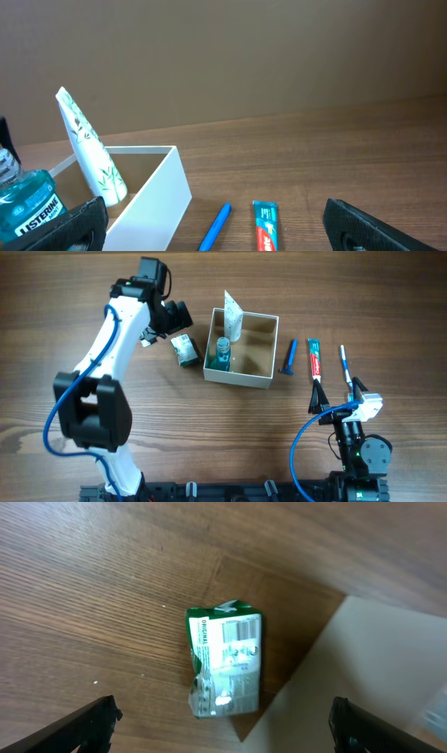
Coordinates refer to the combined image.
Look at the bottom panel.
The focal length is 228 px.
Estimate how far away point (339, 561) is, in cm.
19.3
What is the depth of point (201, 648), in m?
0.162
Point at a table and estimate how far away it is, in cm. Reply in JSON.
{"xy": [105, 585], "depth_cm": 16.7}
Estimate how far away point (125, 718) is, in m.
0.205
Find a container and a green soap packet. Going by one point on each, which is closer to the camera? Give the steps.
Container: pixel (381, 663), depth ≈ 15.0 cm
Green soap packet: pixel (225, 668), depth ≈ 17.0 cm
Comparison: 15.0 < 17.0
Closer: container
